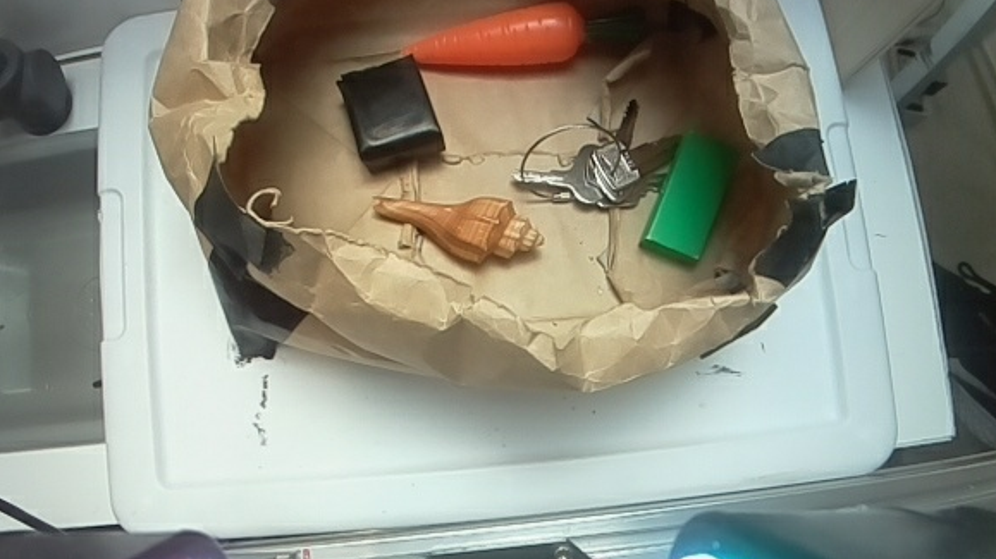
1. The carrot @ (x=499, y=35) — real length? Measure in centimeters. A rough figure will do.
9 cm.
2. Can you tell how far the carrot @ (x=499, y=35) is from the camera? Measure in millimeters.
285 mm.
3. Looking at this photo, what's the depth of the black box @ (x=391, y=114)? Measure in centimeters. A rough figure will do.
28 cm.
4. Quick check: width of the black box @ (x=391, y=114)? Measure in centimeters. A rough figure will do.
4 cm.
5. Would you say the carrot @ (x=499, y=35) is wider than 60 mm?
Nope.
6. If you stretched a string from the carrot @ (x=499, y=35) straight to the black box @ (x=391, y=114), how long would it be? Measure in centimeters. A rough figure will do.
7 cm.
